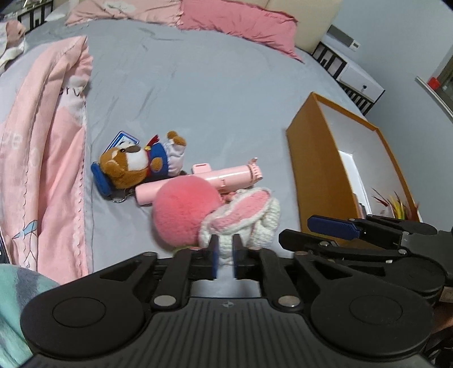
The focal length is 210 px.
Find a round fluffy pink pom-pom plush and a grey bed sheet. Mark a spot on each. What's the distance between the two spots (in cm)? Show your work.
Round fluffy pink pom-pom plush: pixel (183, 202), depth ≈ 21.0 cm
Grey bed sheet: pixel (230, 93), depth ≈ 48.1 cm
Offset in the image plane ≈ 25.2 cm
Depth offset = 48.1 - 21.0 = 27.1 cm
Total distance = √(offset in the image plane² + depth offset²) = √(25.2² + 27.1²) = 37.0 cm
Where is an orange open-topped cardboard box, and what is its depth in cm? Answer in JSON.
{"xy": [351, 143], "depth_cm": 46.0}
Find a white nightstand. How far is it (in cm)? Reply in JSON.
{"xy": [357, 83], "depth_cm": 108.2}
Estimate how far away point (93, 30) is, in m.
0.536
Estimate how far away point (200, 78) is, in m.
0.488
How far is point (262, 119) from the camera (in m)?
0.459
